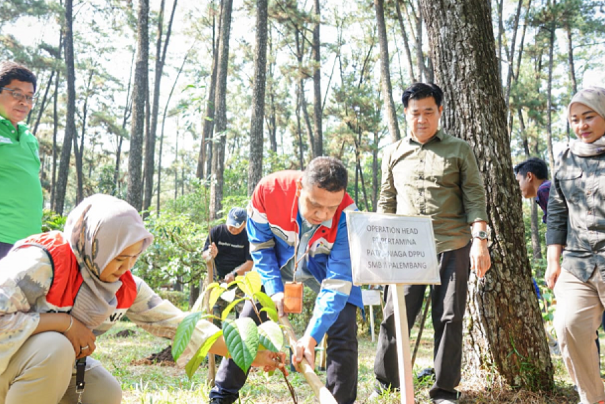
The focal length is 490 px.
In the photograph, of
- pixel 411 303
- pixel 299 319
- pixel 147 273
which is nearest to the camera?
pixel 411 303

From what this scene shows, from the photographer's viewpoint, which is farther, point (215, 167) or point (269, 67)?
point (269, 67)

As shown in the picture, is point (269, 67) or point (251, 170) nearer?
point (251, 170)

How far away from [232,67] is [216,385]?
24.6 meters

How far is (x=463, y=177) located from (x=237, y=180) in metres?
20.9

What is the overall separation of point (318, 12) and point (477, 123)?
48.8 feet

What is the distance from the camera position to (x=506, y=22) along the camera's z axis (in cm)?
2037

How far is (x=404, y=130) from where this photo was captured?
27.5 metres

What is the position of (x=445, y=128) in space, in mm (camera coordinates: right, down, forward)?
(1011, -515, 3508)

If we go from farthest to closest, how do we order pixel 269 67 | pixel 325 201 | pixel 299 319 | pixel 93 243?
1. pixel 269 67
2. pixel 299 319
3. pixel 325 201
4. pixel 93 243

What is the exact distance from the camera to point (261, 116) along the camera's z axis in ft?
30.1

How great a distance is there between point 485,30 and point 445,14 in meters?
0.30

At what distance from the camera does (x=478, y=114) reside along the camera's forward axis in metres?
3.38

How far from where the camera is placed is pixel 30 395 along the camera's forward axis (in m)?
1.67

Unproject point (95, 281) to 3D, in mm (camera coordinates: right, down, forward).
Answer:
(-793, 304, 1845)

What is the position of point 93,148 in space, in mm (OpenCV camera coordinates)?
(-14200, -3601, 32794)

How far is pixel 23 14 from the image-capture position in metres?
20.0

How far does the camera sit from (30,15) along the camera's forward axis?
19.9 metres

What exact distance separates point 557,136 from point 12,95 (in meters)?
30.5

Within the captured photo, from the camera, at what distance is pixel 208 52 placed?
2526 centimetres

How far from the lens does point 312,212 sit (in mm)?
2459

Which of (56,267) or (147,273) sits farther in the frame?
(147,273)

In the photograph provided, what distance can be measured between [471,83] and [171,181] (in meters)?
46.3
